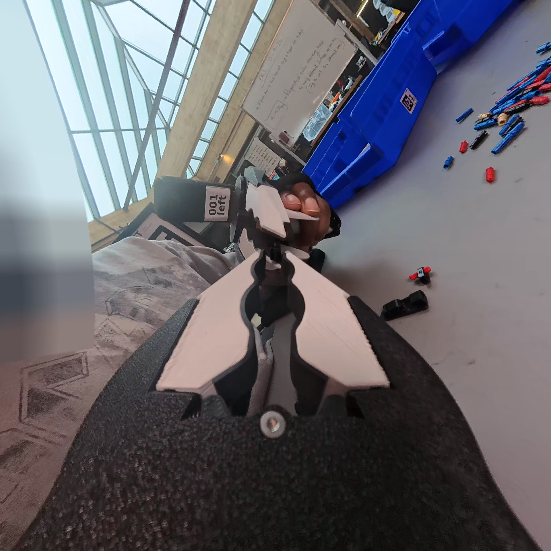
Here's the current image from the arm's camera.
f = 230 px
### how far away is the black block at (405, 304) from the camera in this shot
[centimetres] Roughly is fine.
17 cm

### in the picture how much farther away the surface at (181, 246) is than the surface at (192, 441)
[centimetres] Roughly is fine.
36 cm

### Find the depth of the surface at (294, 210). [centimetres] Roughly is fine.
19 cm

### What is the true 3D distance from the surface at (217, 333) to the black block at (405, 304)? [centimetres] Roughly is fine.
15 cm

### Depth-wise, which is further back, the surface at (217, 333) or the surface at (212, 102)?
the surface at (212, 102)

### depth from camera for the surface at (212, 62)
[centimetres] Roughly is fine.
449 cm

